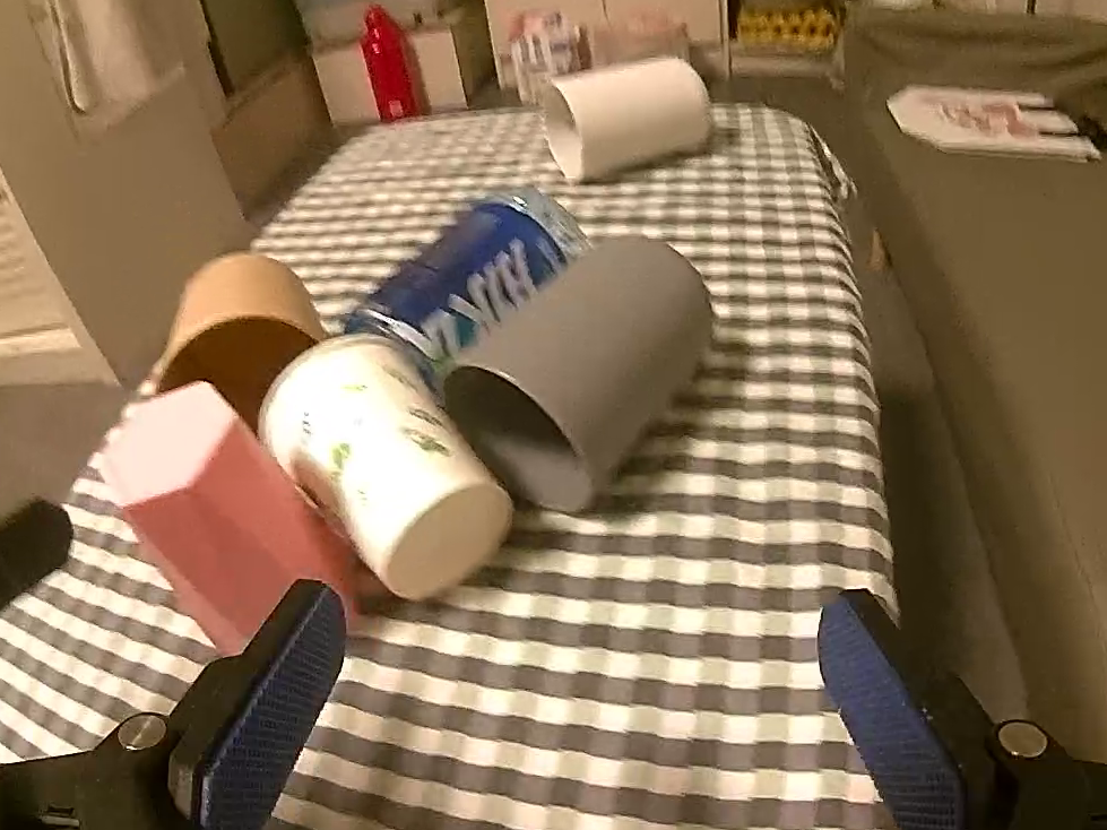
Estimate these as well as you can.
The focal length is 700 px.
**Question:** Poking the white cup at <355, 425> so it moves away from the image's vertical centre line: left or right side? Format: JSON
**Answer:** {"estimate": "right"}

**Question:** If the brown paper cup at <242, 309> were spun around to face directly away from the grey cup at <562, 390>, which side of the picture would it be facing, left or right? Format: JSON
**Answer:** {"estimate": "left"}

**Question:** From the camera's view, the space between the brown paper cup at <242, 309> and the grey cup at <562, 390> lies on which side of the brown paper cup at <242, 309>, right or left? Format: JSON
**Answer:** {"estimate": "right"}

